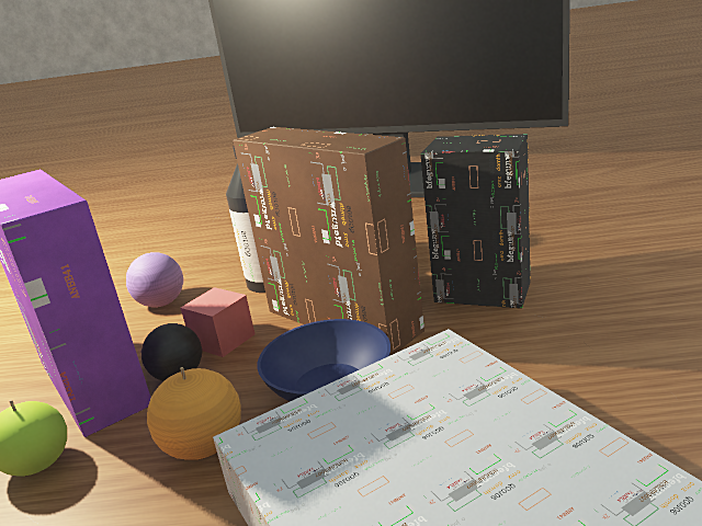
The point at (611, 465) closer than 200mm to the lens? Answer yes or no. Answer: no
The box @ (333, 227) closer than 400mm to the lens? Answer yes or no. Answer: no
The bowl @ (319, 355) closer than 260mm to the lens? Answer yes or no. Answer: no
